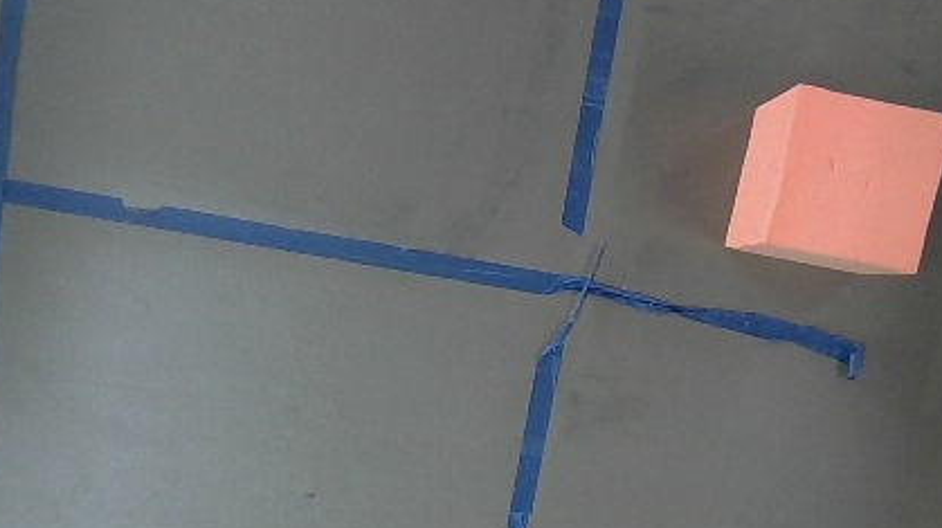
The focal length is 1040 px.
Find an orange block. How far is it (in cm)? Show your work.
Pixel: (839, 183)
Edges: (743, 161), (936, 201)
Size in pixels = sqrt((936 - 743)^2 + (201 - 161)^2) = 197 px
Real size ≈ 8.0 cm
Distance = focal length * real size / size in pixels = 1040 * 8.0 / 197 = 42.2 cm
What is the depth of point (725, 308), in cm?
45.3
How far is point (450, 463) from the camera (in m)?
0.460
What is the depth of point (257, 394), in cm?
45.4
